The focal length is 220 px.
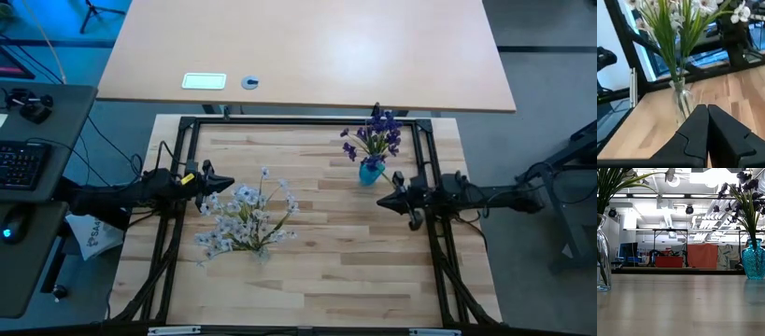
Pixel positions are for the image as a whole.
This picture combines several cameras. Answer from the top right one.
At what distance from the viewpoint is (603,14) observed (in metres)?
3.414

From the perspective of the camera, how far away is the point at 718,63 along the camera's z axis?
815 mm

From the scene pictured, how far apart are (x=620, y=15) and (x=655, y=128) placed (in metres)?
0.418

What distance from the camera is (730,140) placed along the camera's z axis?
2.72 inches

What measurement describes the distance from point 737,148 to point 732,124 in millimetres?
17

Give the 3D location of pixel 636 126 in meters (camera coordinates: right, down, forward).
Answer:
(-0.120, 0.113, 0.593)

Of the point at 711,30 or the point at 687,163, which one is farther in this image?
the point at 711,30

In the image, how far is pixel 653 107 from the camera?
676 millimetres

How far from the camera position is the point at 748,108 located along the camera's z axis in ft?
1.628

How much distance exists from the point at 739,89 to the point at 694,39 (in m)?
0.242

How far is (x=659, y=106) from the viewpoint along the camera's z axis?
67.3 cm

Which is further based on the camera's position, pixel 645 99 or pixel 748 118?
pixel 645 99

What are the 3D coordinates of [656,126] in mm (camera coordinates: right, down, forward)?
(-60, 106, 555)

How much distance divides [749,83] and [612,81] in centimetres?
354.3

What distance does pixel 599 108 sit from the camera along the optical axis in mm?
3025

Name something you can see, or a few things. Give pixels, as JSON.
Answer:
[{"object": "clear vase", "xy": [681, 100]}]

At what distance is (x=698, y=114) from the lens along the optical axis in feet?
0.297
